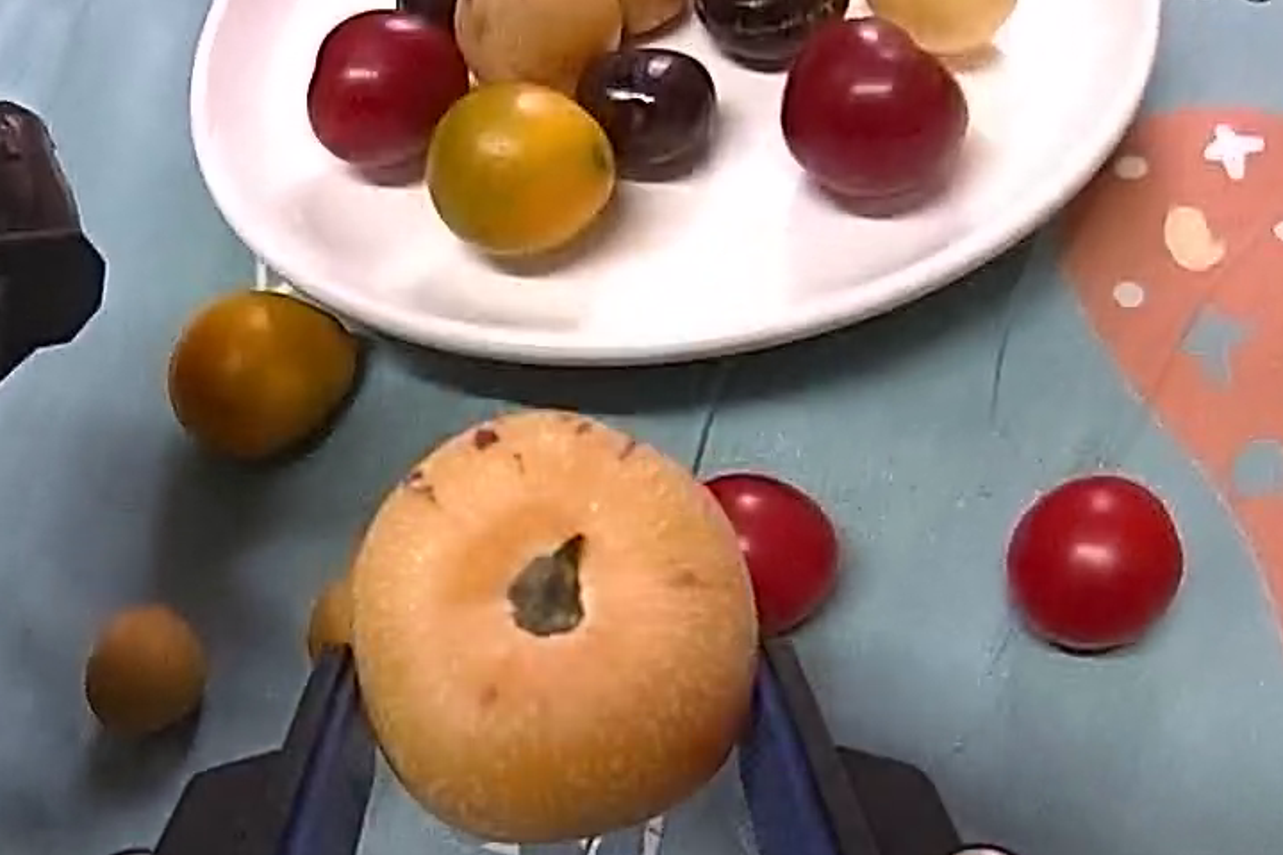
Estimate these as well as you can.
(1) Turned upside down by a half turn, would the image show the pale orange-yellow fruit located at (147, 675) in its left half?
Solution: No.
(2) If I'm looking into the lens and want the round orange-tan fruit located at (554, 611) moved next to the pale orange-yellow fruit located at (147, 675), do I move it to my left or right?
Solution: Right.
